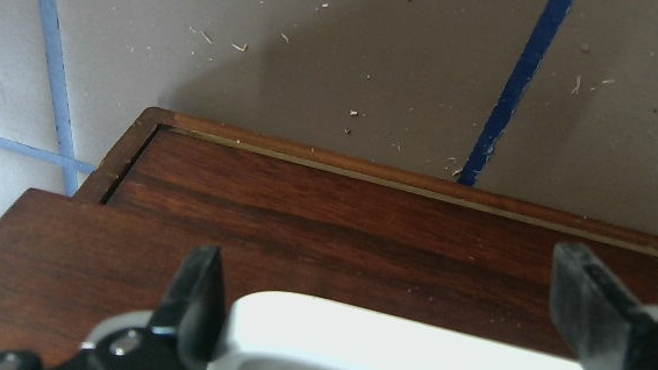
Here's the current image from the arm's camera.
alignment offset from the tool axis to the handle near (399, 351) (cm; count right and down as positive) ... 0.3, 2.4
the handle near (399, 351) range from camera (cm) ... 15.0
